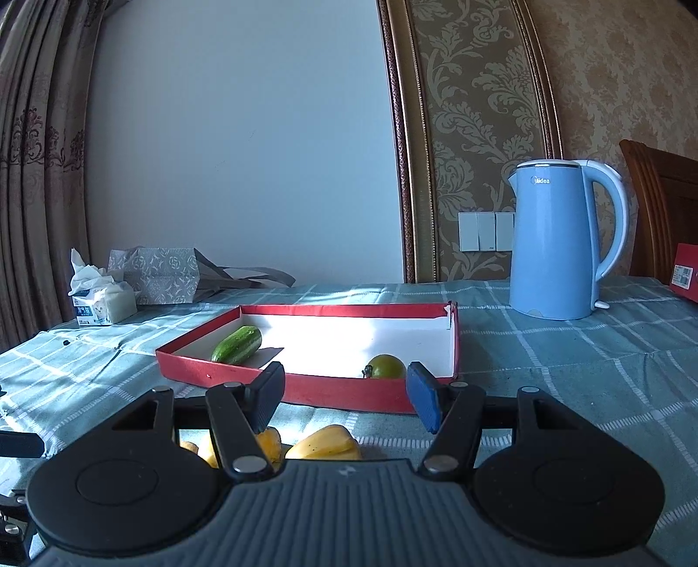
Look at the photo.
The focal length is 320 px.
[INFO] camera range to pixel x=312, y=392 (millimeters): 262
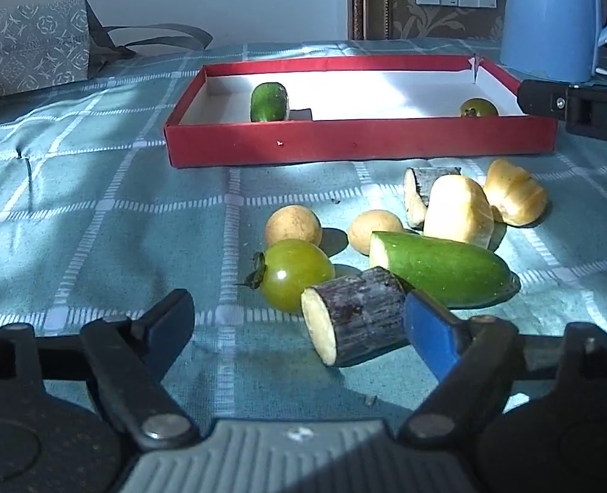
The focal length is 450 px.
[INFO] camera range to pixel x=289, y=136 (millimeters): 311
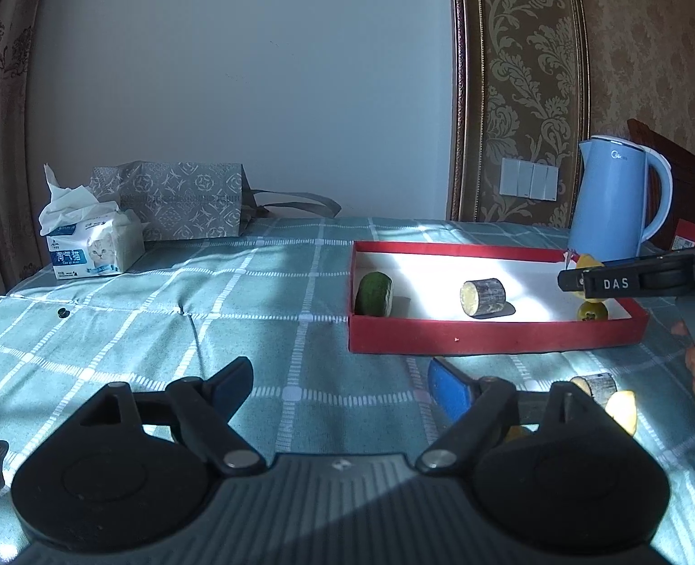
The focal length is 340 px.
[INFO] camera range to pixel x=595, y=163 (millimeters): 453
